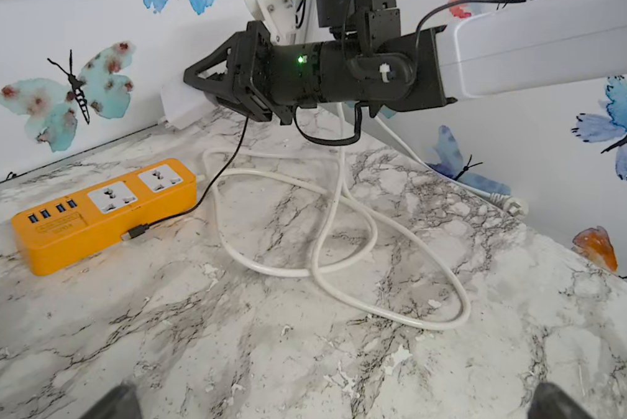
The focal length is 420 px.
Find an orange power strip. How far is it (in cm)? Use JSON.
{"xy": [67, 229], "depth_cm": 35.6}
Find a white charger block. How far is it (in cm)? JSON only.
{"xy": [187, 104], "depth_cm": 42.5}
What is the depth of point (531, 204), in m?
0.629
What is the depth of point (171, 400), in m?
0.303
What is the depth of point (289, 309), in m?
0.385
